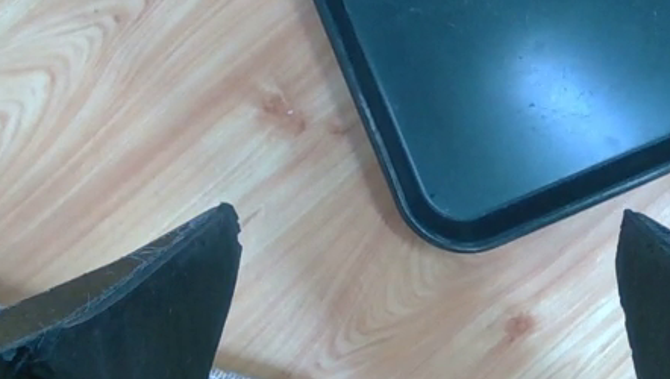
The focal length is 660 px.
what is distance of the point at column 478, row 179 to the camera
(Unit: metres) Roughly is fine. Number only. 0.35
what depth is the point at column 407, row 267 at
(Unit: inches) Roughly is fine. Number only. 14
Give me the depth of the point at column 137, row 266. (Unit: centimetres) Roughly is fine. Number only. 11
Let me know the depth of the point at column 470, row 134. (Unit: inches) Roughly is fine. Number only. 14
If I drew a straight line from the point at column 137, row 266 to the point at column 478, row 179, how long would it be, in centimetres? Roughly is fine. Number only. 26
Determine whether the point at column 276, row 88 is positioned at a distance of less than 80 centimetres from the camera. Yes.
